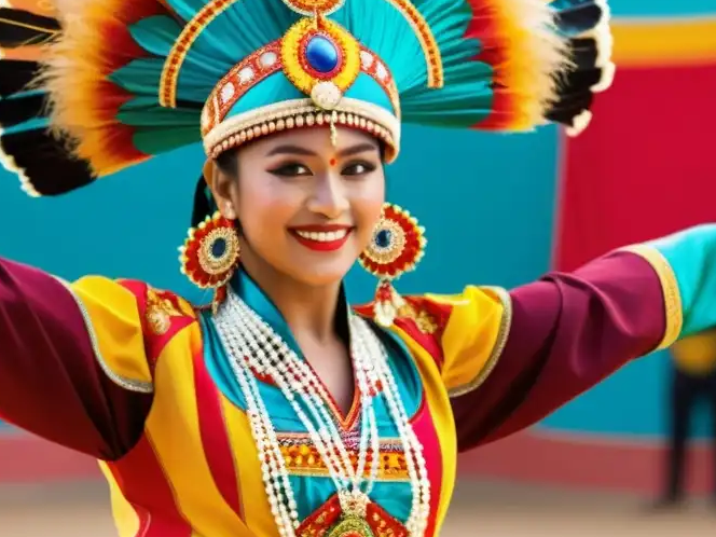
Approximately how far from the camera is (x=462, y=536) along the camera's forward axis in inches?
587

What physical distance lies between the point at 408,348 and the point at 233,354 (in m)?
0.35

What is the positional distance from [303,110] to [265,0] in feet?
0.57

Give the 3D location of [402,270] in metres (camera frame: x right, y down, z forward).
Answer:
(0.06, 0.00, 4.47)

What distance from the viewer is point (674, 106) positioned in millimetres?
16173

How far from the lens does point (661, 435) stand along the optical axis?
1655cm

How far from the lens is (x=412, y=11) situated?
14.7 ft

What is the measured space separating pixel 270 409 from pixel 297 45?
0.45m

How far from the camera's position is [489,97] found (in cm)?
473

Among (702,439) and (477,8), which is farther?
(702,439)

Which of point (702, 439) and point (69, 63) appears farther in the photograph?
point (702, 439)

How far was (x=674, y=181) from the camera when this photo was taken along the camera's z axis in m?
16.1

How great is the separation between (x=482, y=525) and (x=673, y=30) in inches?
103

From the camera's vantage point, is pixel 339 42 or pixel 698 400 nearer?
pixel 339 42

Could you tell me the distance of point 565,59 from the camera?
481 cm

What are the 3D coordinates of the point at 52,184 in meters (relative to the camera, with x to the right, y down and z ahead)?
(-0.41, -0.11, 4.52)

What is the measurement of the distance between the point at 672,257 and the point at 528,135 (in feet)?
40.4

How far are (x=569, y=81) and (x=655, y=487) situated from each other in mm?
11848

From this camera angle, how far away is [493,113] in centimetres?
477

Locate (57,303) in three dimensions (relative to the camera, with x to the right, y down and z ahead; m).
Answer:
(-0.35, 0.04, 3.97)

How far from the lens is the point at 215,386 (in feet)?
13.6
